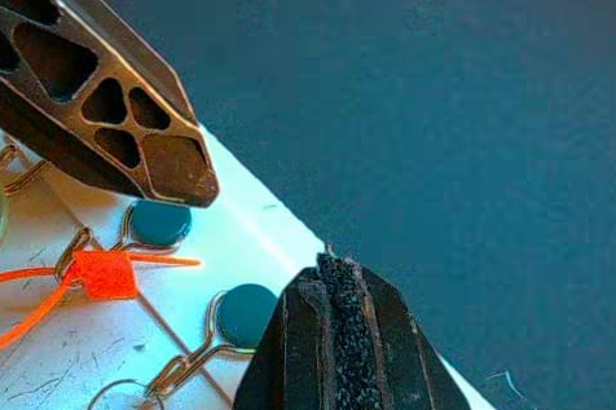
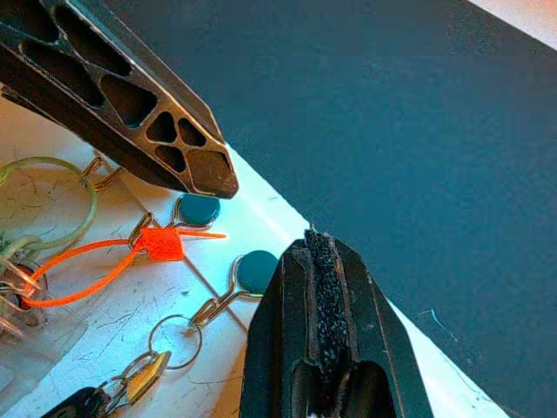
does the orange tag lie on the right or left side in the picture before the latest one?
Left

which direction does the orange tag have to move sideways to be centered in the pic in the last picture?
Right

